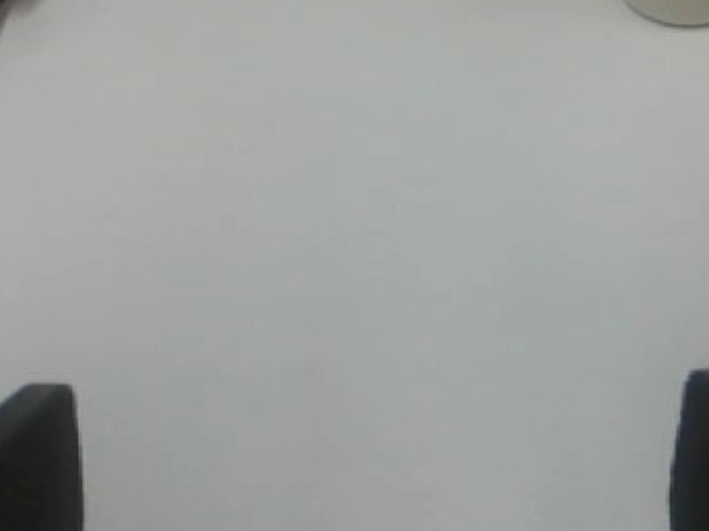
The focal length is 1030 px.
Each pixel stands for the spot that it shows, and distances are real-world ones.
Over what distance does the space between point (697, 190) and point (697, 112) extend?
43 mm

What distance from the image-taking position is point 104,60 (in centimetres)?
48.8

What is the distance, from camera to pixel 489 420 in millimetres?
373

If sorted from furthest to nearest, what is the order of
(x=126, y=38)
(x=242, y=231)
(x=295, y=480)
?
(x=126, y=38) → (x=242, y=231) → (x=295, y=480)

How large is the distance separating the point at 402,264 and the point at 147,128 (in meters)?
0.14

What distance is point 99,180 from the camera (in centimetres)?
44.9

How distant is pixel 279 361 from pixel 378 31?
0.18 metres

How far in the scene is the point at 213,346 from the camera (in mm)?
400

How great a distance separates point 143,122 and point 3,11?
0.368 ft

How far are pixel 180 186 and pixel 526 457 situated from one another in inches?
7.31

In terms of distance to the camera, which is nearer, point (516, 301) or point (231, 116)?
point (516, 301)

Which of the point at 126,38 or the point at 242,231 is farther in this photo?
the point at 126,38

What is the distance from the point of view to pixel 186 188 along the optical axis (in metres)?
0.44

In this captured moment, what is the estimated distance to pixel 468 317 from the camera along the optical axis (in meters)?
0.40

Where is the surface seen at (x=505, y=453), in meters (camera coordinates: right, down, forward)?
(0.053, 0.066, 0.366)

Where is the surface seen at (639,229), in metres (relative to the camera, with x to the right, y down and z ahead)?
(0.114, -0.014, 0.410)

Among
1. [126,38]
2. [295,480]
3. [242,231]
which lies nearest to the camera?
[295,480]

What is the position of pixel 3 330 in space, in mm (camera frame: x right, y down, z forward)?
(-138, 25, 412)

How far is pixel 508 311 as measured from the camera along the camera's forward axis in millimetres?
396

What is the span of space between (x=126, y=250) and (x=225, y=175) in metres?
0.05

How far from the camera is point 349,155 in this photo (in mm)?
444

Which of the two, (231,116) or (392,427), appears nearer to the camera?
(392,427)

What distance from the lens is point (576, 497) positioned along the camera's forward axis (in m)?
0.36
